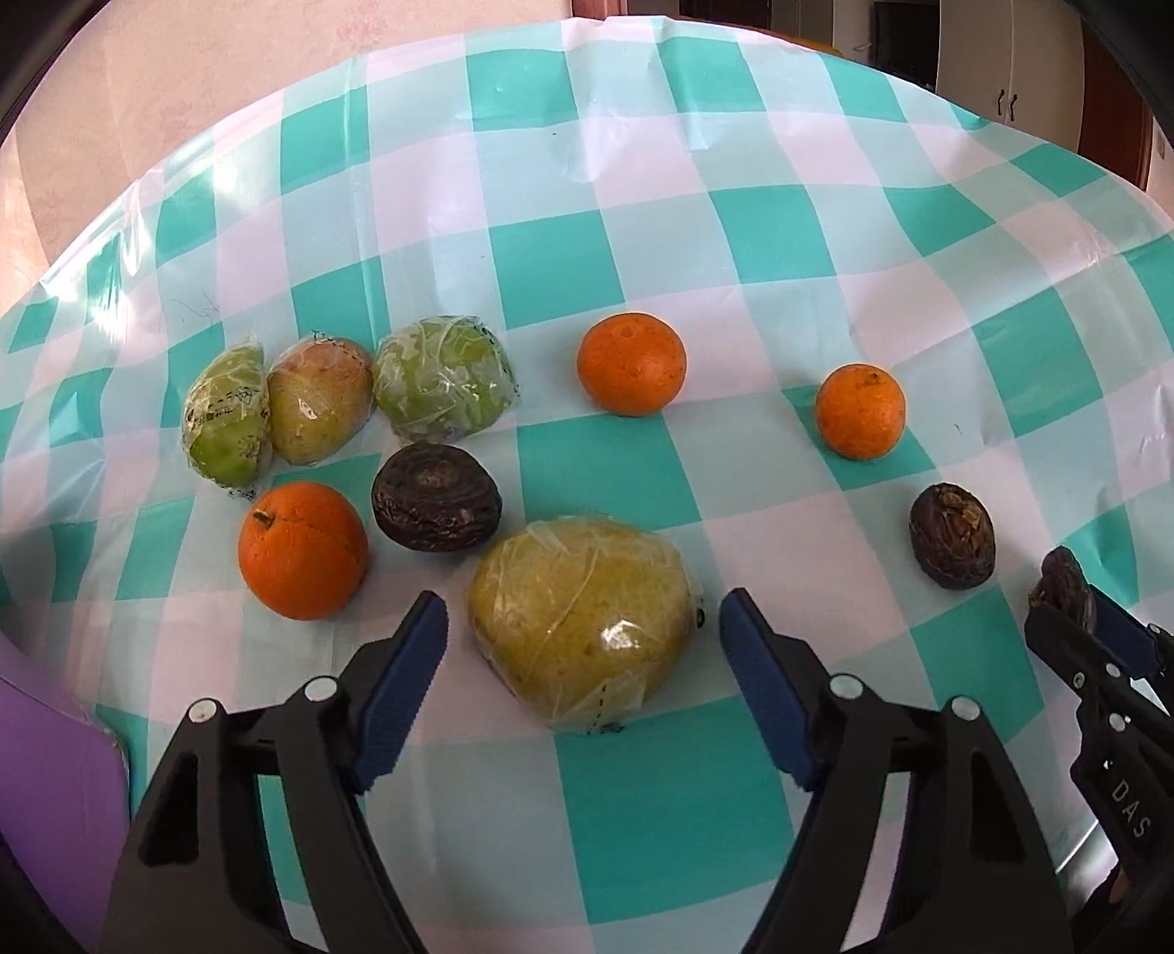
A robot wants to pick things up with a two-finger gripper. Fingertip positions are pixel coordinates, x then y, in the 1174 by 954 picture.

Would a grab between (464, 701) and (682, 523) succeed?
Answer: Yes

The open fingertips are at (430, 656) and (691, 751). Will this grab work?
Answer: No

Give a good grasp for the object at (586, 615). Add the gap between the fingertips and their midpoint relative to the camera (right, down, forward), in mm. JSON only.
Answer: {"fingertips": [[440, 633], [726, 592]], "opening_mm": 83, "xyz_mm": [-1, 37, 121]}

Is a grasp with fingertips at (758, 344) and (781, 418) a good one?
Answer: No

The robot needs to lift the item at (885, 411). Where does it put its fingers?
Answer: [[817, 375], [890, 498]]

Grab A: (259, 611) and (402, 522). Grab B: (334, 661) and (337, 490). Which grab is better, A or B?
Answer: B

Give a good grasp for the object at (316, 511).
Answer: [[305, 691], [340, 473]]

